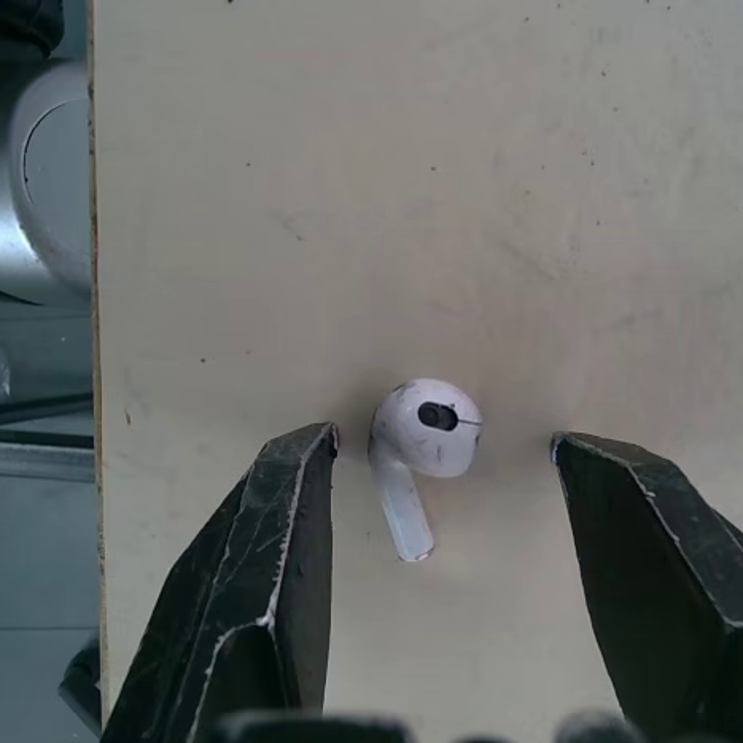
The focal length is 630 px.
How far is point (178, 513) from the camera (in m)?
0.103
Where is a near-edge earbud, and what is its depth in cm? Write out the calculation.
Location: (431, 431)
Opposite edges: (387, 517), (448, 383)
Apparent span = sqrt((448 - 387)**2 + (517 - 383)**2) = 147 px
Real span ~ 2.4 cm
Depth = focal length * real span / apparent span = 630 * 2.4 / 147 = 10.3 cm
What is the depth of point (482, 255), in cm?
9.3
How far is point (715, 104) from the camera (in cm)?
8.8
